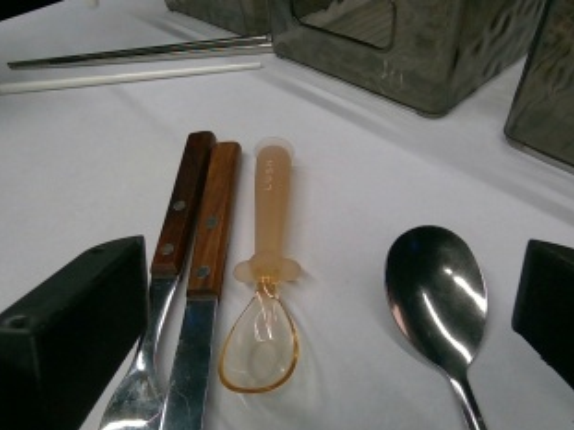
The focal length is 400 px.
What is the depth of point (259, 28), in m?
0.319
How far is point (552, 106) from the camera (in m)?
0.177
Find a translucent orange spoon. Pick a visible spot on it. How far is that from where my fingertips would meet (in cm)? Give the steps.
Where the fingertips would meet: pixel (321, 244), depth ≈ 11.2 cm
Translucent orange spoon: pixel (259, 358), depth ≈ 14.2 cm
Forward = object depth - fingertip depth = 14.2 - 11.2 = 3.0 cm
Right of the fingertips ≈ -1.9 cm
Down from the fingertips ≈ 4.2 cm
Straight-line distance = √(forward² + right² + down²) = √(3.0² + (-1.9)² + 4.2²) = 5.5 cm
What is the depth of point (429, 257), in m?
0.143
